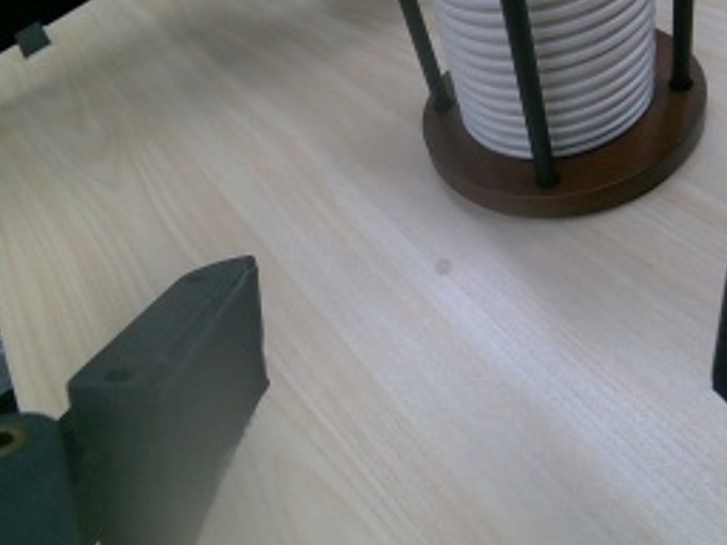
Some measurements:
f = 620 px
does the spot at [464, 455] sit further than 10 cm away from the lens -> yes
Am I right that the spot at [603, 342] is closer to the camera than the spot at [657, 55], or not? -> yes
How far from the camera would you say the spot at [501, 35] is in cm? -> 17.7
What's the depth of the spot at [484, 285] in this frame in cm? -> 20.4
